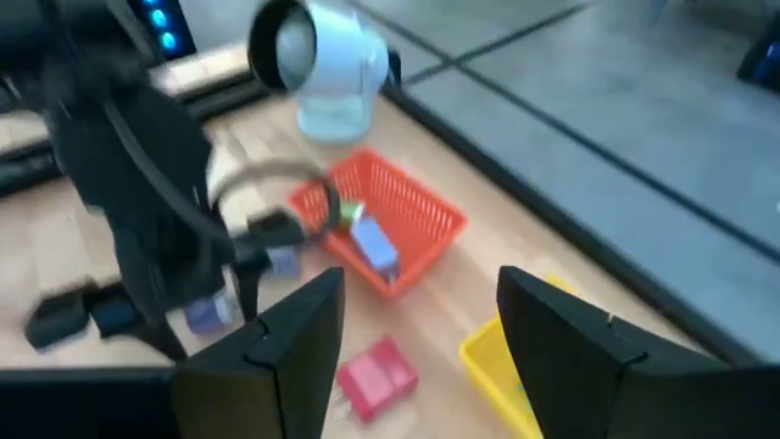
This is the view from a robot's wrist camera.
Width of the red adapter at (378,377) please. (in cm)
5.6 cm
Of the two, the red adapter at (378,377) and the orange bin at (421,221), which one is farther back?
the orange bin
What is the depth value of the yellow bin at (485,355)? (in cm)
33.3 cm
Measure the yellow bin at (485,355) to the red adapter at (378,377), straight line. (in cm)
9.2 cm
